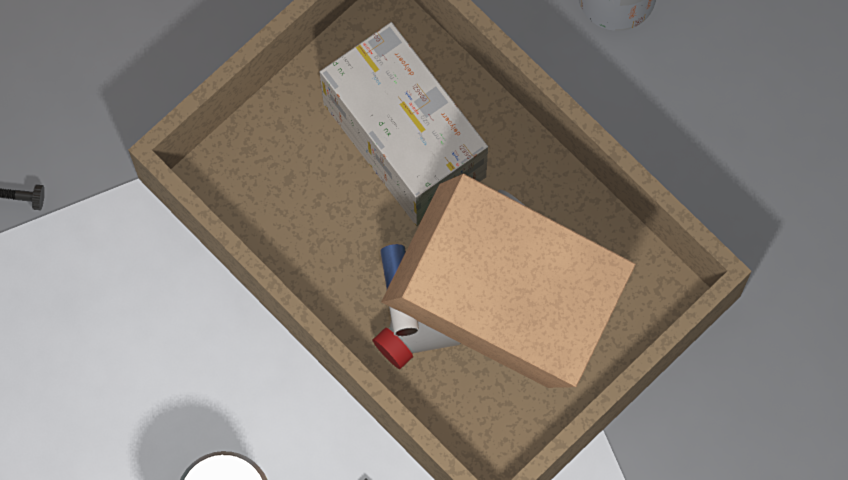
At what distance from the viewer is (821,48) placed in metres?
2.123

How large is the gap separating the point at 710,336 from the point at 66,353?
1.569 ft

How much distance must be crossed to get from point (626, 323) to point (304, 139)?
0.280 meters

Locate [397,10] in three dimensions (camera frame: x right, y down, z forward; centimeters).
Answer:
(-2.0, -17.6, 212.7)

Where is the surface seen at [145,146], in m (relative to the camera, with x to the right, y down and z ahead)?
(-0.203, -0.068, 2.024)

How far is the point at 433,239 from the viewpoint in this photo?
75.09 inches

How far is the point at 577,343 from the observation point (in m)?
1.921

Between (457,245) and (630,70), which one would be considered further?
(630,70)

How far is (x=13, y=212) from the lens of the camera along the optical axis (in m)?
2.091

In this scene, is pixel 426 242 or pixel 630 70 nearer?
pixel 426 242

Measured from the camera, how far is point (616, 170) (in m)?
2.033

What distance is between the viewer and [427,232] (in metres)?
1.940

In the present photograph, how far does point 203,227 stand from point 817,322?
0.461 metres

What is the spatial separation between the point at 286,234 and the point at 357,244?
0.177ft

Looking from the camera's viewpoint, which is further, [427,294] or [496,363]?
[496,363]

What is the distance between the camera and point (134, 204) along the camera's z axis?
2090mm

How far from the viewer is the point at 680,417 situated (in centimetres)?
204.8
